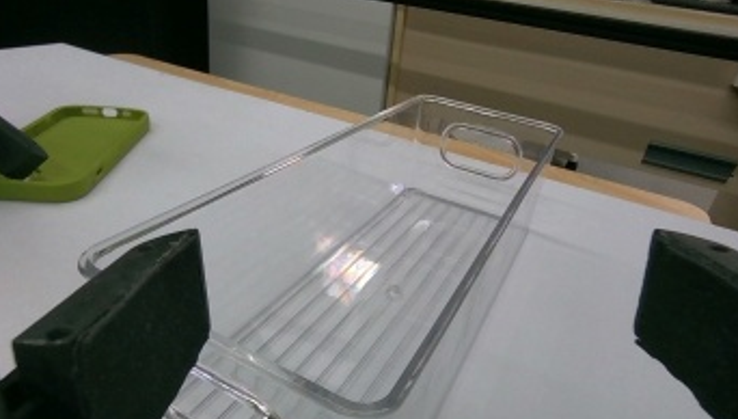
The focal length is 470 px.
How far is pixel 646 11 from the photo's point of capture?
3.780 feet

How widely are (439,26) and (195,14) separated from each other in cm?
79.1

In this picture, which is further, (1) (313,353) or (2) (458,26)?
(2) (458,26)

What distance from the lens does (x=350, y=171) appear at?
0.265m

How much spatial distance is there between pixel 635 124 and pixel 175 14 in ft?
4.745

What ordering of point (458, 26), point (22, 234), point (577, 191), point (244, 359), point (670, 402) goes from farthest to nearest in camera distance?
point (458, 26), point (577, 191), point (22, 234), point (670, 402), point (244, 359)

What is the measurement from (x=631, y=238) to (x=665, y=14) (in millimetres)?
1084

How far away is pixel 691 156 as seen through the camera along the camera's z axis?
1243mm

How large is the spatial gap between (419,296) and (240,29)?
1.742 metres

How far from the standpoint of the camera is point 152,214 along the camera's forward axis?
0.293 m

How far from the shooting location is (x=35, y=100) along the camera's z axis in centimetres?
44.7

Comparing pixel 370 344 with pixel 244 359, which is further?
pixel 370 344

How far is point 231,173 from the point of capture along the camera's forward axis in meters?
0.356

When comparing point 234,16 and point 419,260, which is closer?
point 419,260

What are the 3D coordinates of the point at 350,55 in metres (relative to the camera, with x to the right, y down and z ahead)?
(-0.061, -0.520, 1.589)

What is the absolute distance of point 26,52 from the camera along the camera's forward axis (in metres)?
0.587

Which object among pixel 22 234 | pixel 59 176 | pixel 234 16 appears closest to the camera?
pixel 22 234

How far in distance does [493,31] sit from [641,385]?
1.315 m

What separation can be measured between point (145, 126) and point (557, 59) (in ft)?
3.956

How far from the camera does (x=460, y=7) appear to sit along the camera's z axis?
1066 mm

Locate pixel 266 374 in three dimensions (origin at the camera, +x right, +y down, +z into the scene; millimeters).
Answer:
(-22, 36, 101)

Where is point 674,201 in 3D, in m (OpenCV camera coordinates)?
(0.299, -0.007, 0.450)

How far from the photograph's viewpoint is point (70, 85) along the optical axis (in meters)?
0.497
